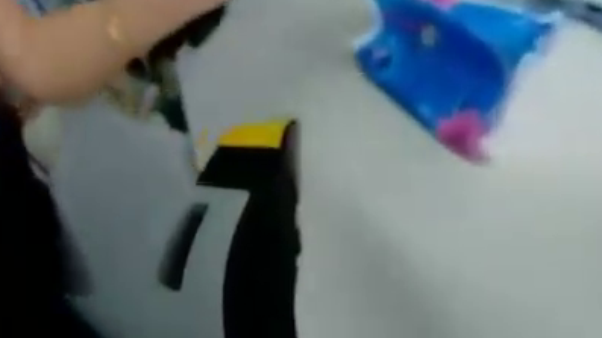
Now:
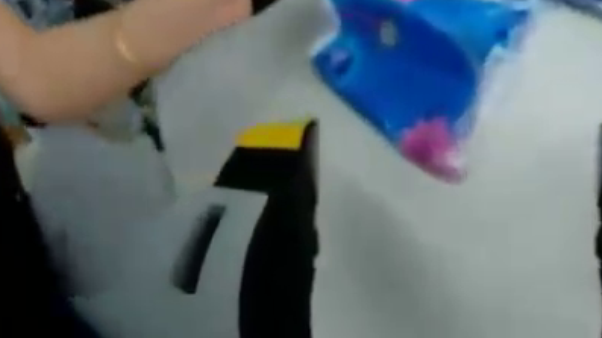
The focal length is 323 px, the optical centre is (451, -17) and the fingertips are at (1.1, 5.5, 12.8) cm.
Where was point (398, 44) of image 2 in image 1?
[437, 46]
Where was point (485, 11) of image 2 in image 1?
[512, 21]
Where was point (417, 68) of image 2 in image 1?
[453, 67]
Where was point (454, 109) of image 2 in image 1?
[484, 105]
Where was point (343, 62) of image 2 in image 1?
[384, 58]
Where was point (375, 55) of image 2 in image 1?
[414, 53]
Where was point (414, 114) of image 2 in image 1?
[450, 107]
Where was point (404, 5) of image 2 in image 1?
[443, 11]
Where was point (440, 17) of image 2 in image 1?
[477, 26]
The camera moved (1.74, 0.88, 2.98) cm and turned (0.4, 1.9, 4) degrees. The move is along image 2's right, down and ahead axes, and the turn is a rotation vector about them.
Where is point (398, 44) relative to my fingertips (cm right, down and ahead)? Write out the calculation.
Match in image 1: (437, 46)
Lens distortion: small
Without the rotation = (437, 46) rotated by (-0.4, -1.9, -4) degrees = (431, 50)
Disparity in x = 431 - 398 = 33 px
Pixels from centre = 431 - 451 = -20 px
Depth = (focal length * move right - pixels from centre * move ahead) / disparity = (323 * 1.74 - (-20) * 2.98) / 33 = (562.02 - (-59.6)) / 33 = 621.62 / 33 = 18.8 cm
Right of the camera = (x - centre x) * depth / focal length = (398 - 451) * 18.8 / 323 = -3.1 cm
Down from the camera = (y - centre y) * depth / focal length = (44 - (-17)) * 18.8 / 323 = 3.6 cm
From the fingertips = (right, down, depth) - fingertips = (-3.1, 3.6, 18.8) - (1.1, 5.5, 12.8) = (-4.2, -1.9, 6.0) cm
Between the fingers? no
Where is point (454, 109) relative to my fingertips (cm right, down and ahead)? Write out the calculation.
Match in image 1: (484, 105)
Lens distortion: too large to triangulate
Depth by eye ~ 14.2 cm
Right of the camera ~ 0.1 cm
Down from the camera ~ 5.9 cm
From the fingertips = (right, down, depth) - fingertips = (0.1, 5.9, 14.2) - (1.1, 5.5, 12.8) = (-1.0, 0.4, 1.4) cm
Between the fingers? maybe
